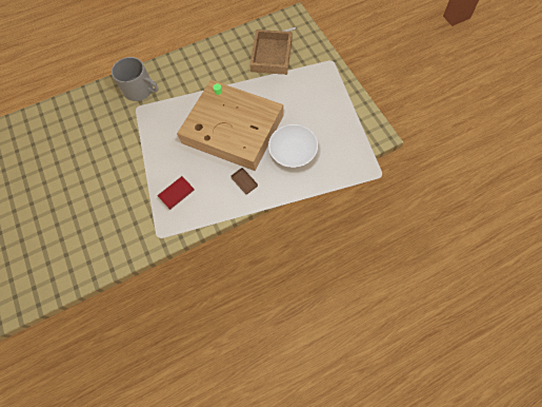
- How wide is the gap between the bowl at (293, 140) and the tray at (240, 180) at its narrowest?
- 7.2 cm
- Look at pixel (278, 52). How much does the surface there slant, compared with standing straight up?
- 90°
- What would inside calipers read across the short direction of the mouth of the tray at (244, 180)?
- 3.6 cm
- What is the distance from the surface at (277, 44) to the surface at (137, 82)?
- 42.0 cm
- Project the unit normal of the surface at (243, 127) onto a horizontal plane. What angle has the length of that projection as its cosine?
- 90°
